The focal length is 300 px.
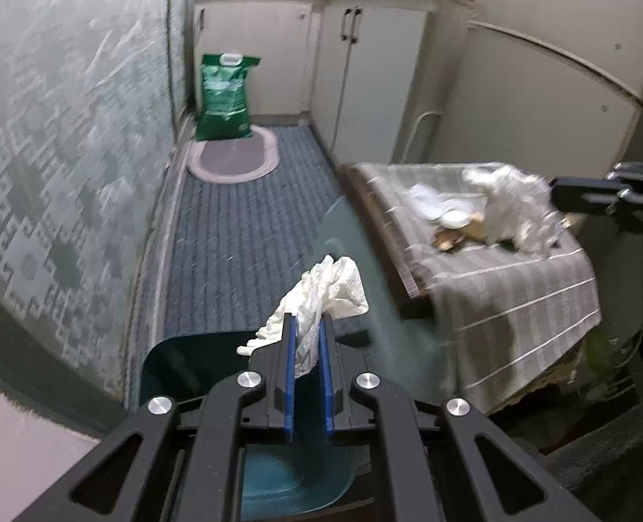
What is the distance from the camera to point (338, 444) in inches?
2.82

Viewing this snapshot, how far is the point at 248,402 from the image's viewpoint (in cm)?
7.5

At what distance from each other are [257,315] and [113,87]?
23.11 inches

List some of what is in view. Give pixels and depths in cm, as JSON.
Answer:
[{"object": "pale oval mat", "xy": [232, 155], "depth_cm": 115.5}, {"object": "crumpled white tissue", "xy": [326, 294], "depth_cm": 13.0}, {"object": "green sack", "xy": [223, 96], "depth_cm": 112.3}]

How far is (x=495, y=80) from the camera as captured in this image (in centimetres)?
39.4

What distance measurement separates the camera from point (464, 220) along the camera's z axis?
24.8 centimetres

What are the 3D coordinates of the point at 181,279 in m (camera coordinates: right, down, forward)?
(-0.367, 0.051, 0.711)

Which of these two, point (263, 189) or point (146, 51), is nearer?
point (146, 51)

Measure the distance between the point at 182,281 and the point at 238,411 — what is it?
2.371 ft

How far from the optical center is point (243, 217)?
90.5cm

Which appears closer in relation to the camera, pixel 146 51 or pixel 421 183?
pixel 421 183

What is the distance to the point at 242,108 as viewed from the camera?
1.20 meters

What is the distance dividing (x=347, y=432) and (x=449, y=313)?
0.448ft

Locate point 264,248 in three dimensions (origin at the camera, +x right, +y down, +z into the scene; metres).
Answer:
(-0.162, -0.036, 0.829)

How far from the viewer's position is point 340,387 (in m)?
0.08

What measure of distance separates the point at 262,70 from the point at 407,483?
1.50 m

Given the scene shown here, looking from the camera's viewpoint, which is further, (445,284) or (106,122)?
(106,122)

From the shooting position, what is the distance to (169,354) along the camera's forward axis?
12.71 inches
